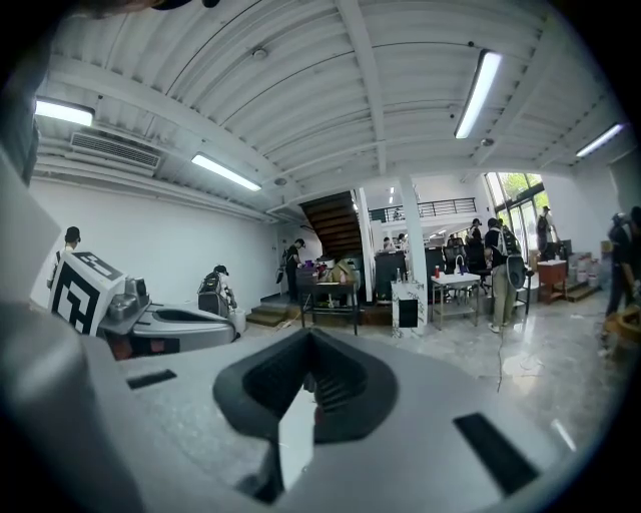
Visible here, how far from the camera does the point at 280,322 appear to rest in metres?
3.00

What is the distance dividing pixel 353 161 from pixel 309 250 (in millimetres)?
3434

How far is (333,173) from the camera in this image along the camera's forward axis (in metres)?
2.68

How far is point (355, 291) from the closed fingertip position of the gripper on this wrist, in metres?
2.31

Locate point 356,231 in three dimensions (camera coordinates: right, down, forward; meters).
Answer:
(1.113, -0.688, 4.134)

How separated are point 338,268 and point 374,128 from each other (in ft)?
7.32

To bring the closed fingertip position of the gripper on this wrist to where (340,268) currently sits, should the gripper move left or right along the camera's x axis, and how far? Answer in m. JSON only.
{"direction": "right", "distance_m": 0.432}

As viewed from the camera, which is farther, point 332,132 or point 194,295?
point 194,295

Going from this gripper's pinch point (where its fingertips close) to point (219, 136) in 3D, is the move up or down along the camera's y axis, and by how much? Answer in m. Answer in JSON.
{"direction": "up", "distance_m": 1.496}

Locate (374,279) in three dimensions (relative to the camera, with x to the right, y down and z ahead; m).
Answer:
(1.194, 0.466, 2.998)

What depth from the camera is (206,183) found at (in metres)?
2.29

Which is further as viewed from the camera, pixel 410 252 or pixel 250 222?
pixel 250 222

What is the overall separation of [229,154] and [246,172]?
0.50m

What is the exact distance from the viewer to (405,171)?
90.32 inches

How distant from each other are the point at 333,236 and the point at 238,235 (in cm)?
256.1

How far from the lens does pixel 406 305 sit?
6.373 feet

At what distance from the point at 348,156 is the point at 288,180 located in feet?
3.70

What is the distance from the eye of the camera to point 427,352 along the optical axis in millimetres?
1462

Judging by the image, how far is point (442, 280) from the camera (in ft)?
6.54

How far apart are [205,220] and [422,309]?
412.7cm

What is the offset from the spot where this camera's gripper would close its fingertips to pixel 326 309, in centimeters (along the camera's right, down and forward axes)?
(18.6, 91.7, 259.8)

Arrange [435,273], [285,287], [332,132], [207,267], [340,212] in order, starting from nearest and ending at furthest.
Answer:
[332,132]
[435,273]
[207,267]
[340,212]
[285,287]

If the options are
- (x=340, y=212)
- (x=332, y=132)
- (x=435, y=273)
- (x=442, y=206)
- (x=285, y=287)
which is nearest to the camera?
(x=332, y=132)

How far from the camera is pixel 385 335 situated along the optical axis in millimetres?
2112

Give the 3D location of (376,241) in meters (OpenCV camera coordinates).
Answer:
(1.519, -0.370, 3.689)

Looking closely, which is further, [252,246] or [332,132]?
[252,246]

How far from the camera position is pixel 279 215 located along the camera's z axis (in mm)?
3809
